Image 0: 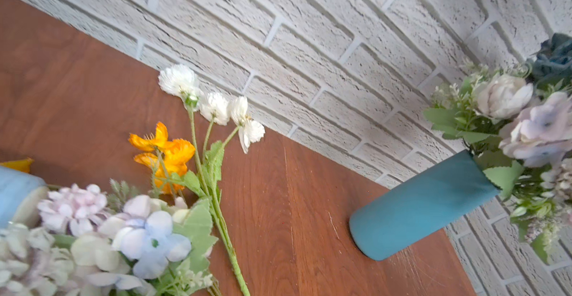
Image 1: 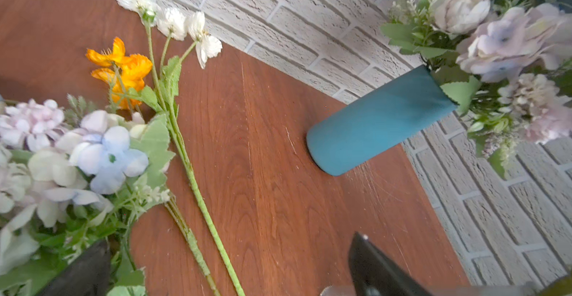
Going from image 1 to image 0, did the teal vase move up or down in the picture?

down

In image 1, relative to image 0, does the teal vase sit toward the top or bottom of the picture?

top

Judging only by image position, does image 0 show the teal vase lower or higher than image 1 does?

lower

